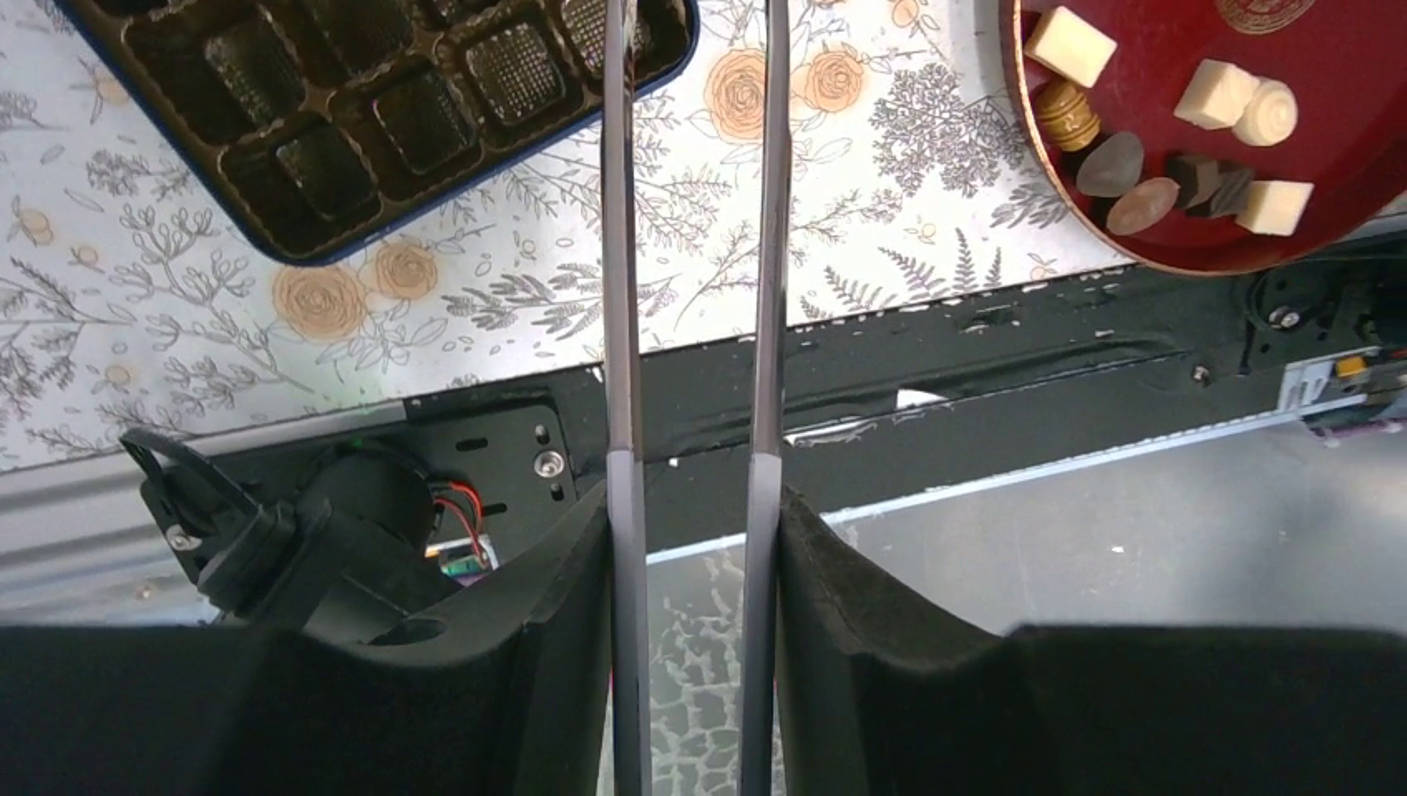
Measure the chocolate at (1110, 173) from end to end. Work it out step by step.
Real size ≈ 2.7 cm
Endpoints: (1110, 138), (1110, 196)
Apparent size = 196 − 138 = 58 px
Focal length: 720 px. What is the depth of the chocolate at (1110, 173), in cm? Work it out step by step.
Distance from the camera = focal length × real size ÷ apparent size = 720 × 2.7 ÷ 58 = 33.5 cm
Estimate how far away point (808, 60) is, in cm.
31.8
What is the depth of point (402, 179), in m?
0.270
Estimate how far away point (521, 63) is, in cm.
28.8
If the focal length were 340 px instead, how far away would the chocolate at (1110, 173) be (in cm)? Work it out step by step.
Distance from the camera = focal length × real size ÷ apparent size = 340 × 2.7 ÷ 58 = 15.8 cm
